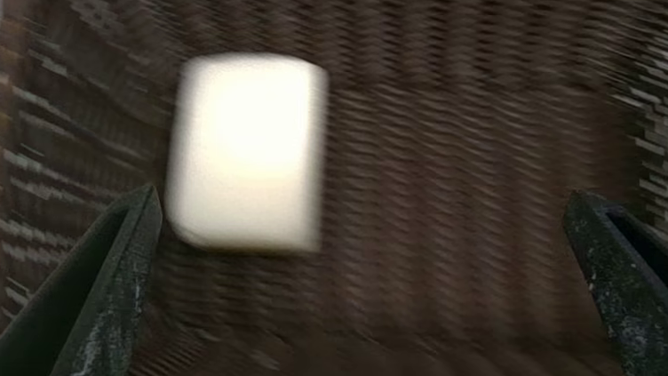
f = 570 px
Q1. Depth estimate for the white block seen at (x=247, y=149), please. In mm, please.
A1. It's 259 millimeters away.

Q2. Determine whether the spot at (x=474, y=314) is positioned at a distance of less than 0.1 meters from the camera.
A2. no

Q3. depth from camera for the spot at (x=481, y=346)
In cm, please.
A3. Roughly 25.8 centimeters from the viewpoint.

